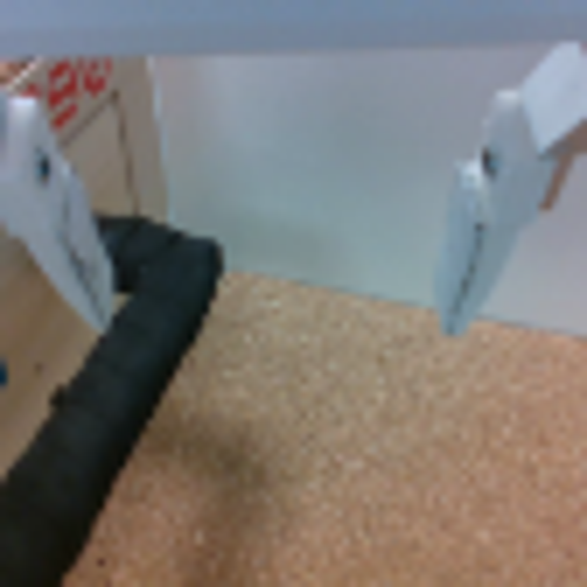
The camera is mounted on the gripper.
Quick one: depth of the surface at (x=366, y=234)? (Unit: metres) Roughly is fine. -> About 0.48 m from the camera.
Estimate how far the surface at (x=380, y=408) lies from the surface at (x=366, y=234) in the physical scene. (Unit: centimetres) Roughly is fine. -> About 12 cm.
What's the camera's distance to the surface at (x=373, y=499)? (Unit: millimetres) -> The camera is 396 mm from the surface at (x=373, y=499).
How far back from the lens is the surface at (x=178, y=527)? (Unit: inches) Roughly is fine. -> 15 in from the camera.
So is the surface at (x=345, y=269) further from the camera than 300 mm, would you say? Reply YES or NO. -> YES
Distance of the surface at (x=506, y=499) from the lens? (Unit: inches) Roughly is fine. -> 16 in or so.
